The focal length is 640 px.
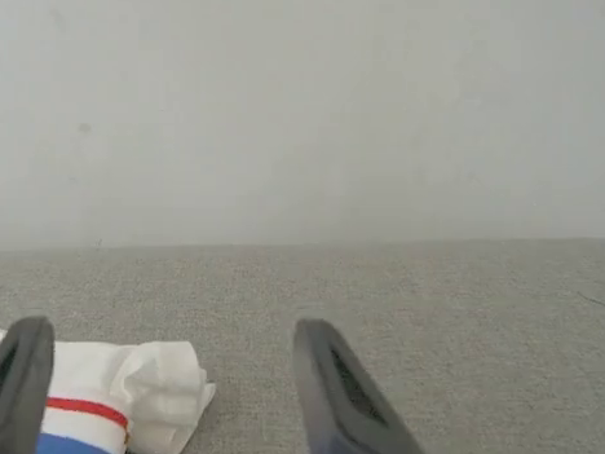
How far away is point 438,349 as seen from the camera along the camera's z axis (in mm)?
333

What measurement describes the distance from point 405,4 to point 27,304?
12.91 inches

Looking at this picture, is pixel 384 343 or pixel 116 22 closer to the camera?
pixel 384 343

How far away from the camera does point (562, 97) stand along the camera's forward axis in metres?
0.522

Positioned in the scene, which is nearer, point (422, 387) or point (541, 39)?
point (422, 387)

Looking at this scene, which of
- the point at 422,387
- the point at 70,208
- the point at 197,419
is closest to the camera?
the point at 197,419

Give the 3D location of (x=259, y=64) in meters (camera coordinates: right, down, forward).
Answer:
(-0.034, -0.121, 0.485)

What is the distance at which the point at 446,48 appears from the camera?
1.618 feet

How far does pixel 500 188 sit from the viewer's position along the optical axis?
558 millimetres

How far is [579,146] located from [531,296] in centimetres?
20.7

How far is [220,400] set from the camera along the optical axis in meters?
0.283

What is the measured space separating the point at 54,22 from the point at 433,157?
0.310 m

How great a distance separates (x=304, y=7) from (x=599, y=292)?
0.263m

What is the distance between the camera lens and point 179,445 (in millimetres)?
252

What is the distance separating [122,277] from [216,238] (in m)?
0.186

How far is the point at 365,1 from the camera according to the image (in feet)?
1.540

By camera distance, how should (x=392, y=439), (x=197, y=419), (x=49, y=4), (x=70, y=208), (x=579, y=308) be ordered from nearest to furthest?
(x=392, y=439)
(x=197, y=419)
(x=579, y=308)
(x=49, y=4)
(x=70, y=208)

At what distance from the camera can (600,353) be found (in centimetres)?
34.4

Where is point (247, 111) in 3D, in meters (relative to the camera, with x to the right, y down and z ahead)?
(-0.044, -0.089, 0.502)

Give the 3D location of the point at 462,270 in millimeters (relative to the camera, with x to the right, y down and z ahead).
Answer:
(92, 27, 407)

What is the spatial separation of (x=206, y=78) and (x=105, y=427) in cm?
32.5

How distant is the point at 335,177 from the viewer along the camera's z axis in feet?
1.774

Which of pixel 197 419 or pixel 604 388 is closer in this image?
pixel 197 419
